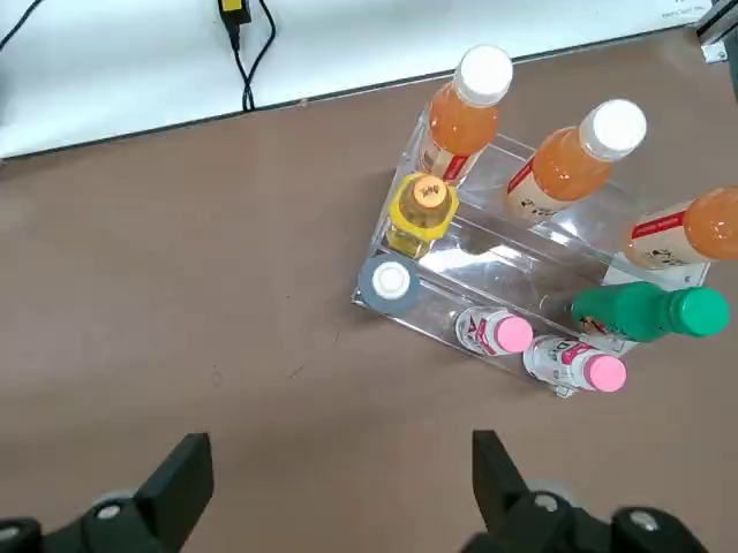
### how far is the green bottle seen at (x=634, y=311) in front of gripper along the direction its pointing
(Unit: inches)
11.9

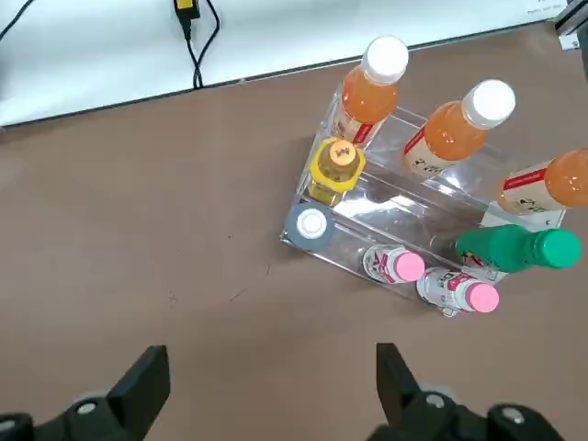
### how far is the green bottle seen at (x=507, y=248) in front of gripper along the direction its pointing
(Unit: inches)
11.8

